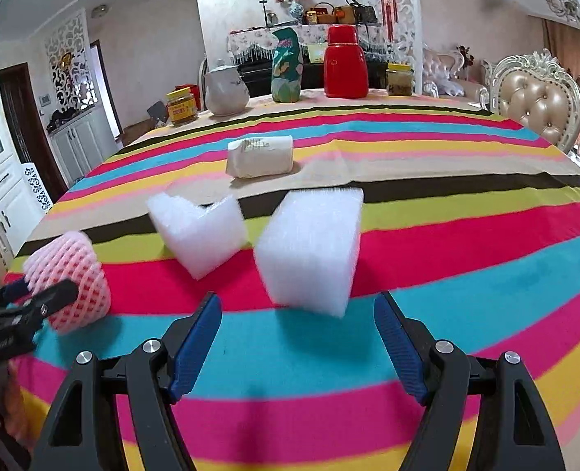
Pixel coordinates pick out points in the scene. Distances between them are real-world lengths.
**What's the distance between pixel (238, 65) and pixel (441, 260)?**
Around 244 cm.

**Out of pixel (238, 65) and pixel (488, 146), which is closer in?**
pixel (488, 146)

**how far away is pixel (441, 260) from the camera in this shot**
The camera is 18 cm from pixel (441, 260).

